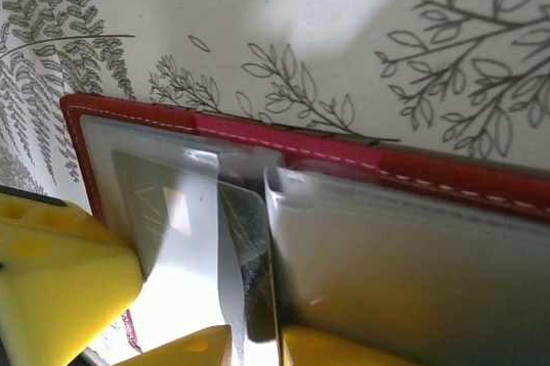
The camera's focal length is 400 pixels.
camera view, up or down, to get the fingers pointed at the dark card @ (251, 242)
=> Up.
Shift needed to aim at the card holder @ (474, 186), excluding any forward motion?
=> Right by 28 mm, then up by 50 mm.
